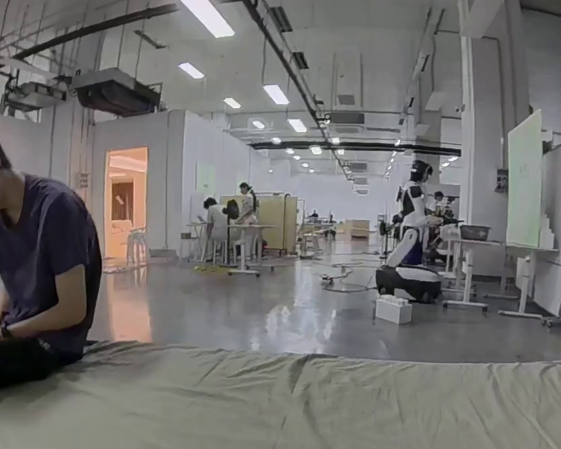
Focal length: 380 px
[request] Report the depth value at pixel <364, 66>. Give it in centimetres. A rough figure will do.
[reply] About 733 cm.
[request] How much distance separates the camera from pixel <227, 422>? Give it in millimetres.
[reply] About 587 mm.
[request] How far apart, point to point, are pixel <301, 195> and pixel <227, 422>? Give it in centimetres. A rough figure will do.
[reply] About 697 cm.
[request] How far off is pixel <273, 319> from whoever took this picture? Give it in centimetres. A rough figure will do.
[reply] About 328 cm.
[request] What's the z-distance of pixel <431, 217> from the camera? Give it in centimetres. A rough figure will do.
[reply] About 382 cm.
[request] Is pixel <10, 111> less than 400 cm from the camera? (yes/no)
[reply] No.
